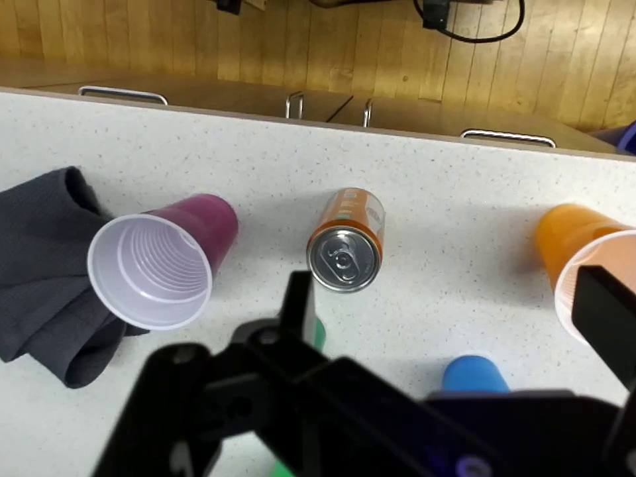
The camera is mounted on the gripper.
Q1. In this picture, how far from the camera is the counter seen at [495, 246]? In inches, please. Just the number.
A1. 17.6

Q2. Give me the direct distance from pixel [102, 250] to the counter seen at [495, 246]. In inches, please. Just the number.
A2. 13.2

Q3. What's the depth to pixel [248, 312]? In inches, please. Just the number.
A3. 20.0

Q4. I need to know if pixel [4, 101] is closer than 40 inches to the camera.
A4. Yes.

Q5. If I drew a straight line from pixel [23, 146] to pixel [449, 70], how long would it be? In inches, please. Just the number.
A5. 44.7

